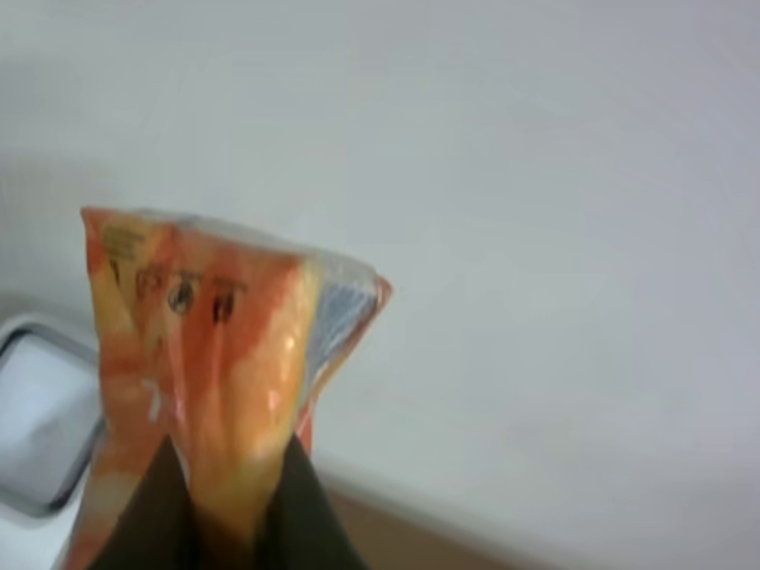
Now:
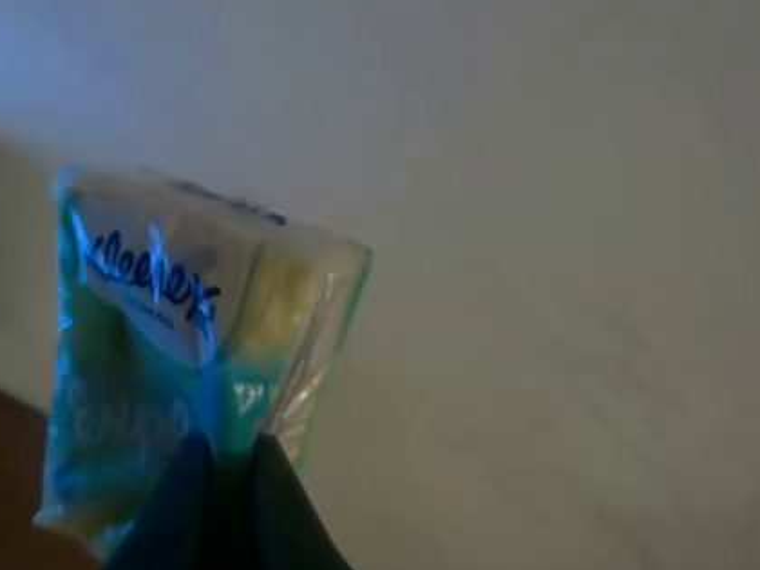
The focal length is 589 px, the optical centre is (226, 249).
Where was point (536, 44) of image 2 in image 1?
[466, 167]
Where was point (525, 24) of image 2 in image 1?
[453, 158]
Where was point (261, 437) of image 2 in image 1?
on the gripper
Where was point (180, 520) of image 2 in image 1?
on the gripper
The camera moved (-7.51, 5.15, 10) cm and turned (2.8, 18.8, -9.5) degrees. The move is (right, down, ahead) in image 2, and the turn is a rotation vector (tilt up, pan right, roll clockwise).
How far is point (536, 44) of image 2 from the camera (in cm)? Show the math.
In image 1: (466, 167)
Lens distortion: small
With the camera's turn undone = (466, 167) rotated by (-2.8, -18.8, 9.5) degrees = (268, 223)
Disparity in x = 268 - 536 = -268 px
Pixels from centre = 268 - 226 = 42 px
Depth = (focal length * move right - pixels from centre * move ahead) / disparity = (589 * (-7.51) - 42 * 10) / (-268) = (-4423.39 - 420) / (-268) = -4843.39 / (-268) = 18.1 cm
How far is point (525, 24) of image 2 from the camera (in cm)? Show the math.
In image 1: (453, 158)
Lens distortion: small
With the camera's turn undone = (453, 158) rotated by (-2.8, -18.8, 9.5) degrees = (258, 213)
Disparity in x = 258 - 525 = -267 px
Pixels from centre = 258 - 226 = 32 px
Depth = (focal length * move right - pixels from centre * move ahead) / disparity = (589 * (-7.51) - 32 * 10) / (-267) = (-4423.39 - 320) / (-267) = -4743.39 / (-267) = 17.8 cm
